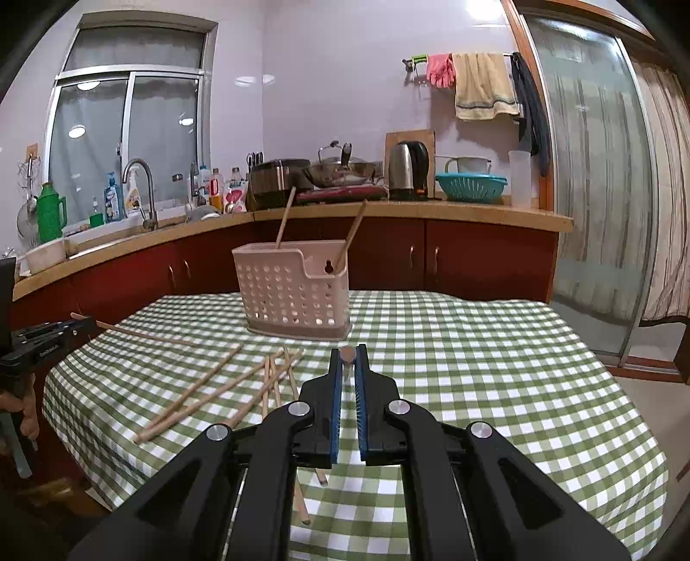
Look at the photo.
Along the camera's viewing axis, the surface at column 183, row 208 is 48.6 inches out.
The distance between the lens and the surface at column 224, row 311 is 21.3 inches.
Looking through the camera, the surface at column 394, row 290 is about 32.2 inches away.
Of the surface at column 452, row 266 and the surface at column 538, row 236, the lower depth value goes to the surface at column 538, row 236.
